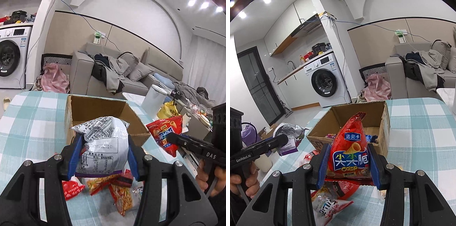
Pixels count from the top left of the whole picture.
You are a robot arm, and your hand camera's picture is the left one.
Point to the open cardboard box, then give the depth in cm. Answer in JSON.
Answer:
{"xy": [75, 122], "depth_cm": 34.3}

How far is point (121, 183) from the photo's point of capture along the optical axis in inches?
8.23

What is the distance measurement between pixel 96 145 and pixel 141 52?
2.38 m

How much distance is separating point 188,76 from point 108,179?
3.70 metres

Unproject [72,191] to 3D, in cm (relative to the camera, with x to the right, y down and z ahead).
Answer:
(-7.1, 15.0, 15.1)

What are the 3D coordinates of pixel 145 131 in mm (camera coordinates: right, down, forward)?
(90, 52, 282)

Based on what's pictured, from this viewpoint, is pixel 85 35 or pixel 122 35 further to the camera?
pixel 122 35

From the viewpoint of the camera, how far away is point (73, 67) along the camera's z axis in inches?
46.14

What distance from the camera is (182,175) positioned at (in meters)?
0.06

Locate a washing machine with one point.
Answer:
(8,59)

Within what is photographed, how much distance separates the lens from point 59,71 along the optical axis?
1500 mm

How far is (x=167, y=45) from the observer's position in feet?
6.88

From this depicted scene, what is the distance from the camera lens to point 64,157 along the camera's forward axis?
0.250ft

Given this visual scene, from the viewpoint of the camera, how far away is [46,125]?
290 mm

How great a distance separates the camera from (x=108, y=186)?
7.74 inches

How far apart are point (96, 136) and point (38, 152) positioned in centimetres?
21.4

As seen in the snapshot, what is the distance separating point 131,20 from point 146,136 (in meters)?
2.23

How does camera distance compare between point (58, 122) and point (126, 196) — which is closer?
point (126, 196)

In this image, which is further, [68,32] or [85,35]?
[85,35]
